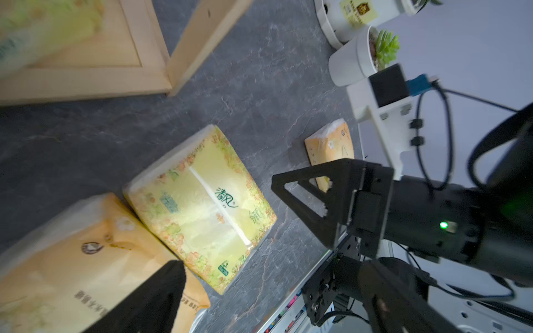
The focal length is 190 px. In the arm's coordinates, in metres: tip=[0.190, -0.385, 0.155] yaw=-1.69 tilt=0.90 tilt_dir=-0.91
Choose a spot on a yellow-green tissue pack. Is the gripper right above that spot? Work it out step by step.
Yellow-green tissue pack: at (197, 199)
Where the gripper would land: (197, 235)
Gap right in the image ≈ -0.002 m
Gap up in the image ≈ 0.030 m
Image right, in the arm's axes = (cos(yaw), sin(yaw)) = (cos(-1.69), sin(-1.69)) = (-0.119, -0.993)
Image up, in the arm's axes = (-sin(yaw), cos(yaw)) = (0.993, -0.119)
Move = gap right × image right + gap up × image up = -0.002 × (-0.119, -0.993) + 0.030 × (0.993, -0.119) = (0.030, -0.002) m
New position = tip + move = (0.190, -0.385) + (0.030, -0.002) = (0.220, -0.387) m
Distance to move = √(0.030² + (-0.002)²) = 0.030 m
Lined up (within 0.02 m)? 0.030 ≥ 0.02, so no
